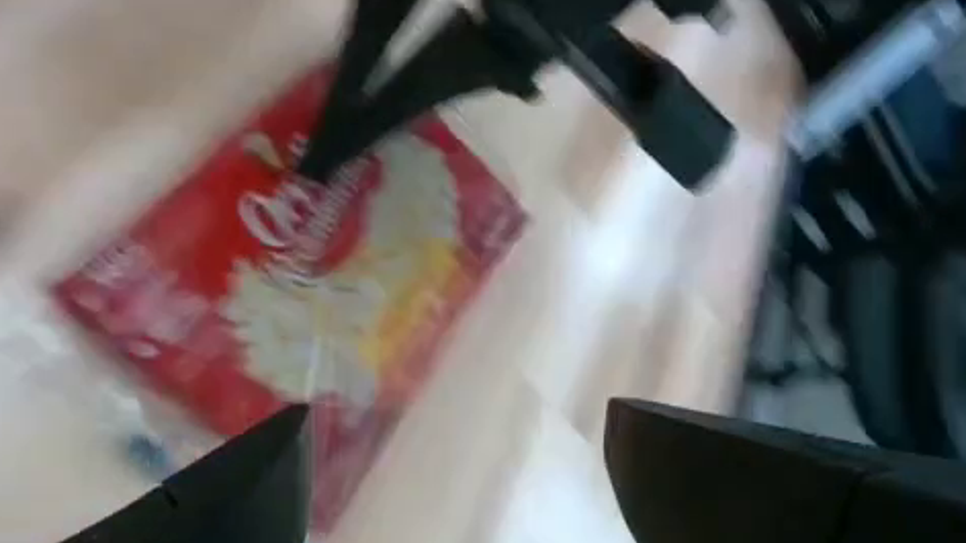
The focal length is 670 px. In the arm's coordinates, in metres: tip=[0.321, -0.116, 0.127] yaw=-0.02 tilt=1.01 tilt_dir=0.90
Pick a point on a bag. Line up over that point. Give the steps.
Bag: at (289, 294)
Where the gripper would land: (160, 497)
Offset right in the image ≈ 0.032 m
Offset up in the image ≈ 0.067 m
Image right, in the arm's axes = (cos(yaw), sin(yaw)) = (cos(-0.02), sin(-0.02)) = (1.000, -0.020)
Image up, in the arm's axes = (-sin(yaw), cos(yaw)) = (0.020, 1.000)
Move = offset right · image right + offset up · image up = 0.032 · (1.000, -0.020) + 0.067 · (0.020, 1.000) = (0.033, 0.066) m
Target = tip + move = (0.321, -0.116) + (0.033, 0.066) = (0.354, -0.050) m
Length of the move = √(0.033² + 0.066²) = 0.074 m
Lined up to begin with (within 0.02 m)? 0.074 ≥ 0.02, so no
